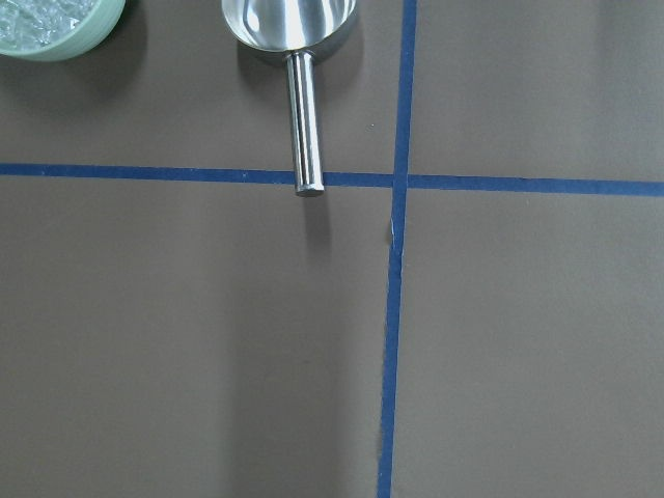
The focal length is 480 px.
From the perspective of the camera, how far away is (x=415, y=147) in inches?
13.94

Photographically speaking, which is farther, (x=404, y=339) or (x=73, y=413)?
(x=73, y=413)

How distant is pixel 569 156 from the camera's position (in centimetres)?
34.1

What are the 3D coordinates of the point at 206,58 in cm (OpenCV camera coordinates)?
(-9.9, -14.7, 37.4)

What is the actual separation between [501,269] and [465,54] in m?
0.159

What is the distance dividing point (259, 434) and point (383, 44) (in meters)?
0.308

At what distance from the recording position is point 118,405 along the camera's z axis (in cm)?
37.7

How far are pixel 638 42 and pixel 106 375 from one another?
46.7 cm

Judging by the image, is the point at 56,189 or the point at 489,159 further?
the point at 56,189

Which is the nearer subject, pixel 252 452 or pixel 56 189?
pixel 252 452

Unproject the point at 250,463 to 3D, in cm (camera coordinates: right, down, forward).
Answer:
(-6.3, 16.4, 36.4)

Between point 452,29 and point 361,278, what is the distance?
195mm

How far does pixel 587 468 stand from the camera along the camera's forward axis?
33.5cm

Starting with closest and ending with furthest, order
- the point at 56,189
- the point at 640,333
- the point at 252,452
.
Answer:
1. the point at 640,333
2. the point at 252,452
3. the point at 56,189

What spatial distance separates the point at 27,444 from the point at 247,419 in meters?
0.185

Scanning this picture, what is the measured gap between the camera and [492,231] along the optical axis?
346mm

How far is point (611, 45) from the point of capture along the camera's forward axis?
339 mm

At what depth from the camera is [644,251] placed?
334 mm

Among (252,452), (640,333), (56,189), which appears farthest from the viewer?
(56,189)

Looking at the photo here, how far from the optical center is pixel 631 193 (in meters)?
0.336

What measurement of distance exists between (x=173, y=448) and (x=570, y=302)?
31.5 cm

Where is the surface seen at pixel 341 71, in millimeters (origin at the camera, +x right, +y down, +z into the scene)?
(6, -133, 361)

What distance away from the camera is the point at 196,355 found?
1.216 ft
